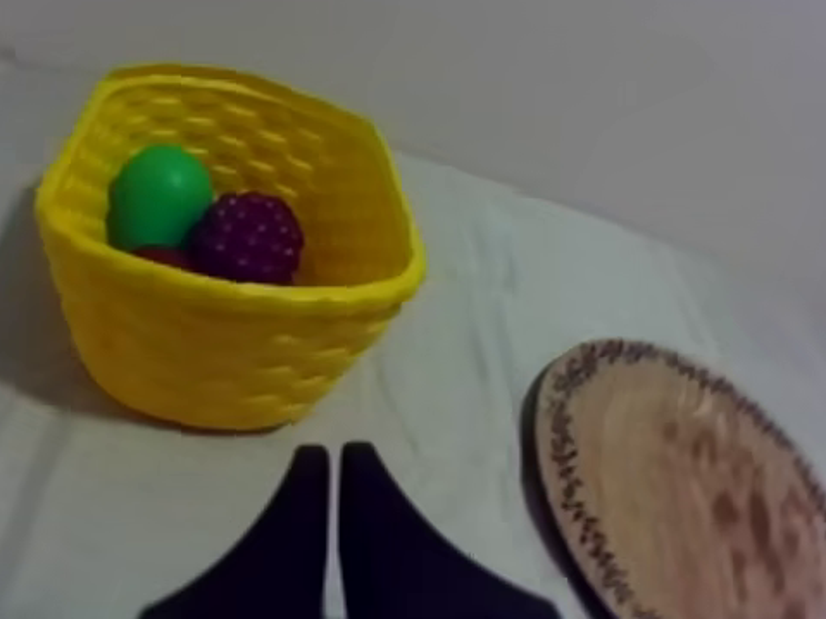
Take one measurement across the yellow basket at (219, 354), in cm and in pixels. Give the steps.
True span ≈ 16.9 cm
Edges: (45, 176), (386, 322)
Apparent span = sqrt((386 - 45)^2 + (322 - 176)^2) = 371 px
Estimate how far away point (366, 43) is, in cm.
60.6
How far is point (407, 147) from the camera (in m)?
0.664
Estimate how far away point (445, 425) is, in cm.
38.6
